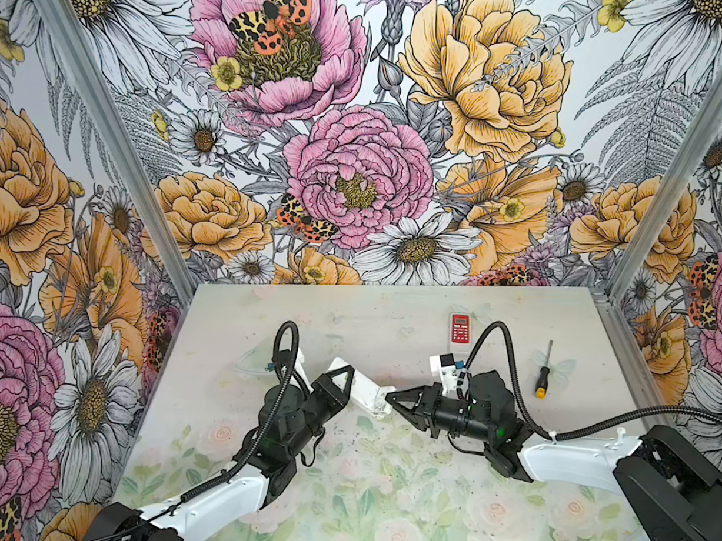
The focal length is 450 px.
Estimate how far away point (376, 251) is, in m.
1.173
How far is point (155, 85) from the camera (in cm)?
86.3
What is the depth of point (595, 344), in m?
1.172
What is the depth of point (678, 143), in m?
0.958
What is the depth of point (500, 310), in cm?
122.6
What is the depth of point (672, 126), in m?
0.928
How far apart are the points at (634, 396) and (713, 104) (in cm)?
62.1
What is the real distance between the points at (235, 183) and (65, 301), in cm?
43.2
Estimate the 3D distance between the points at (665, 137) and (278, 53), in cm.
80.9
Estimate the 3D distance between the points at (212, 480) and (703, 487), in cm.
56.5
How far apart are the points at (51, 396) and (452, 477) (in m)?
0.742
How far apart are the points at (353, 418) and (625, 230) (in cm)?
82.6
